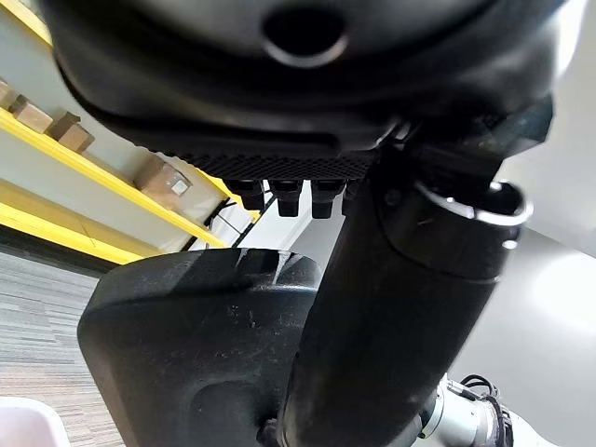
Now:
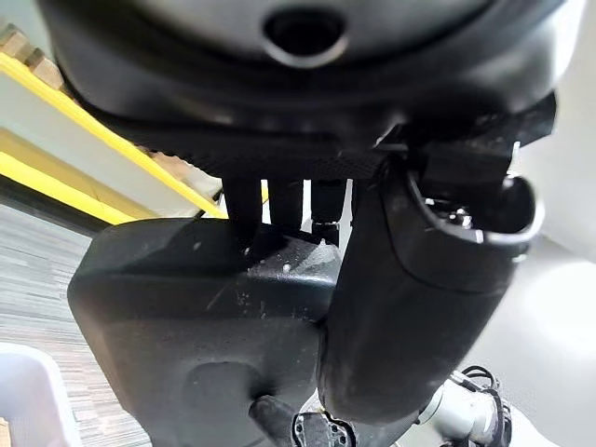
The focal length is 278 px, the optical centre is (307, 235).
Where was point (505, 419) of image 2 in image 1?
[505, 424]
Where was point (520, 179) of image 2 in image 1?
on the gripper
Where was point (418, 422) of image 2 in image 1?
[423, 435]
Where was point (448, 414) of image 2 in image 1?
[450, 425]
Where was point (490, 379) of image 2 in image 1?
[488, 387]
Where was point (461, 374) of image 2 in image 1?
[460, 385]
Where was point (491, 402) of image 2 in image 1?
[490, 409]
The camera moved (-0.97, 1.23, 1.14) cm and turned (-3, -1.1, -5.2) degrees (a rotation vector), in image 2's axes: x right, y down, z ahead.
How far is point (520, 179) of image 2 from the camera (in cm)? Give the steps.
Same point in image 1: it moves with the camera, so can't triangulate
Depth ≈ 6.1 cm
